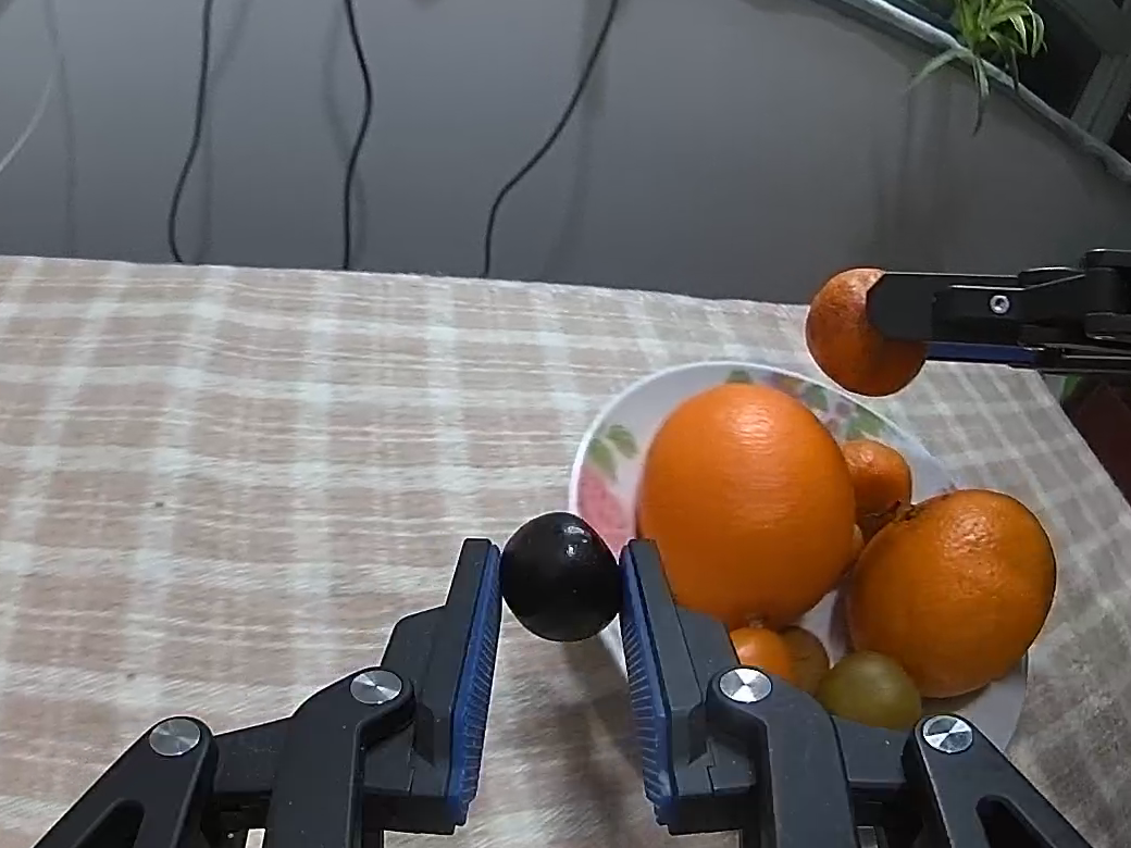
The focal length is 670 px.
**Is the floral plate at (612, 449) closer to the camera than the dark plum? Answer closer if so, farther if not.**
farther

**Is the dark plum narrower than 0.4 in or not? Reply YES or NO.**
NO

